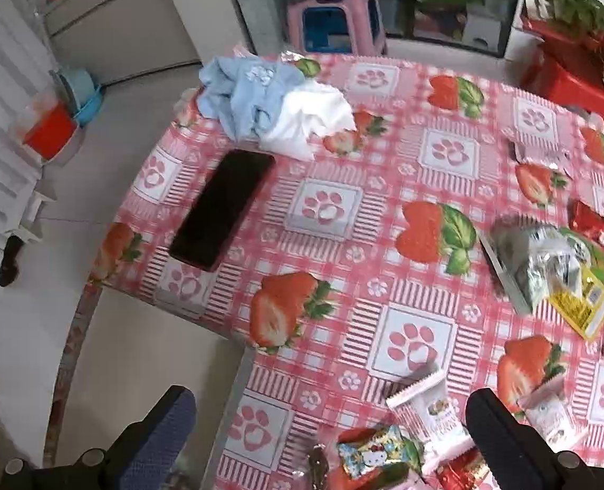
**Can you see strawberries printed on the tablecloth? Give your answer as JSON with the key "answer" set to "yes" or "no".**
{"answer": "yes"}

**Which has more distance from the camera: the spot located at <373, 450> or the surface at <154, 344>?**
surface at <154, 344>

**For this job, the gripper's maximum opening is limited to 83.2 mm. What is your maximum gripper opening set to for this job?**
83.2 mm

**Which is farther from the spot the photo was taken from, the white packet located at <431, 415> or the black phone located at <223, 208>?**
black phone

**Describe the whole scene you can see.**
A table is covered with a pink and white checked cloth printed with strawberries and paw prints. On it are a black phone, some bunched-up blue and white fabric, a grey open box or tray at the near left, and several small wrapped packets toward the right and near edge. Around the table are a pale floor, some colourful containers on the left and a pink and blue stool at the back.

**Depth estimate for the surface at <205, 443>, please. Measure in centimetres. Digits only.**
27.3

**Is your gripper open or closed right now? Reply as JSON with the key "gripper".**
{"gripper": "open"}

